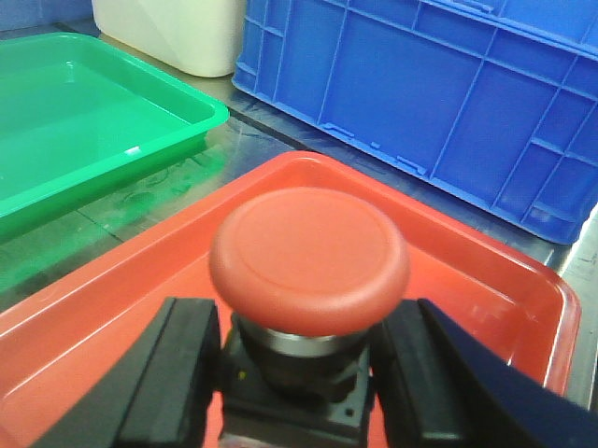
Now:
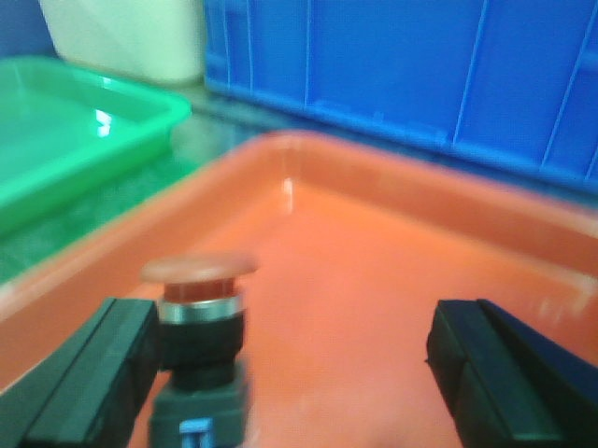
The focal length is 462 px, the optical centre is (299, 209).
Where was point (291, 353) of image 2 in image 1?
hidden
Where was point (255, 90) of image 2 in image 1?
[277, 100]
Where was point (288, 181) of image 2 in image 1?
[303, 189]
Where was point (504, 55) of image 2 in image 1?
[479, 122]
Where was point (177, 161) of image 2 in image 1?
[212, 155]
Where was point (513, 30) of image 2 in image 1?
[489, 106]
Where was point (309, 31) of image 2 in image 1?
[333, 66]
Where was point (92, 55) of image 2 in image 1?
[132, 38]
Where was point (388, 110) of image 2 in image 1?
[384, 141]
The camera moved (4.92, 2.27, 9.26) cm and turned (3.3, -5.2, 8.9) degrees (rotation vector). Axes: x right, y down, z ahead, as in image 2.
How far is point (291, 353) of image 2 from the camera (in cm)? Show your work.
Match in image 1: hidden, so can't triangulate
Depth: about 21.5 cm
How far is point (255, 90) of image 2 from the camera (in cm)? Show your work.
Match in image 1: (277, 100)
Lens distortion: small
Without the rotation = (277, 100) rotated by (-3.3, 5.2, -8.9) degrees = (304, 129)
Disparity in x = 304 - 255 = 49 px
Pixels from centre = 304 - 299 = 5 px
Depth = (focal length * move right - pixels from centre * move ahead) / disparity = (462 * 4.92 - 5 * 9.26) / 49 = (2273.04 - 46.3) / 49 = 2226.74 / 49 = 45.4 cm
